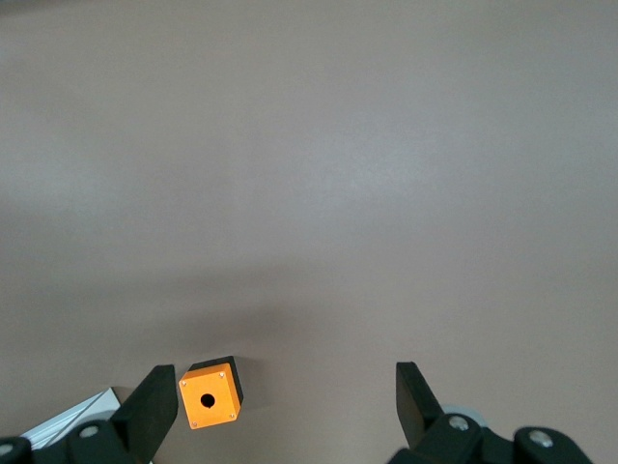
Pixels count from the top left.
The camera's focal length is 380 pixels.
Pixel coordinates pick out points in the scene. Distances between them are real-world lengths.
measured distance the spot at pixel <71, 336> to the spot at pixel <92, 357> ... 0.047 metres
the spot at pixel <71, 336> observed depth ... 0.615 metres
camera range to the spot at pixel <202, 98> ... 0.587 metres
